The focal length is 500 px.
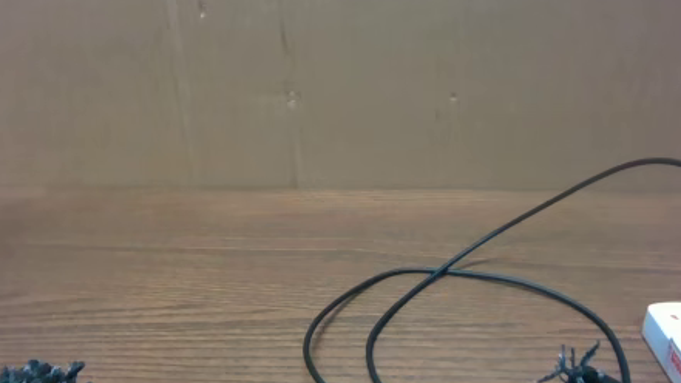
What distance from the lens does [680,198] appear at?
57.4 centimetres

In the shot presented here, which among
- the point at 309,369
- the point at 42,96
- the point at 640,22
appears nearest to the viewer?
the point at 309,369

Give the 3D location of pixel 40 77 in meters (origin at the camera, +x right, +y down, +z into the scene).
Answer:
(-0.407, -0.154, 0.664)

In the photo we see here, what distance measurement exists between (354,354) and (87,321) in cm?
23.6

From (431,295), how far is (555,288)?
10.6 centimetres

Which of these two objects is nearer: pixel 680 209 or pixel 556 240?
pixel 556 240

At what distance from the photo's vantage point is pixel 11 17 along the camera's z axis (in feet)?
2.094

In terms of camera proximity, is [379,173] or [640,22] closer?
[640,22]

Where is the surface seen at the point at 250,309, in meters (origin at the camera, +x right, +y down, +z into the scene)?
(-0.078, 0.102, 0.426)

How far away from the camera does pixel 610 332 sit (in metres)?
0.375

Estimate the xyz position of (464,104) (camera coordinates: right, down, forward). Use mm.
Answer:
(142, -101, 591)

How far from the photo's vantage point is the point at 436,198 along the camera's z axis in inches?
24.05

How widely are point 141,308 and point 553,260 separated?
379mm

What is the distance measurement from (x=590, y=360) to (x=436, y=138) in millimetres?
323

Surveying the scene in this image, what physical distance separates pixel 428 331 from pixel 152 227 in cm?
35.3

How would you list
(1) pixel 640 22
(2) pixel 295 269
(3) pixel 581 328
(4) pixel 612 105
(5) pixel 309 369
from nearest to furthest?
(5) pixel 309 369 → (3) pixel 581 328 → (2) pixel 295 269 → (1) pixel 640 22 → (4) pixel 612 105

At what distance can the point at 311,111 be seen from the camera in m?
0.624

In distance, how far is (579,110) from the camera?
574 millimetres

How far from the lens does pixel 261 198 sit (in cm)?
64.2

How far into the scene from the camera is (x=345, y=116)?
61.9cm

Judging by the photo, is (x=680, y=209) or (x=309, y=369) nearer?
(x=309, y=369)

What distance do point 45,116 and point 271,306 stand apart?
1.584 feet

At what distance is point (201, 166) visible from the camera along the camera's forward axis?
67.7 cm
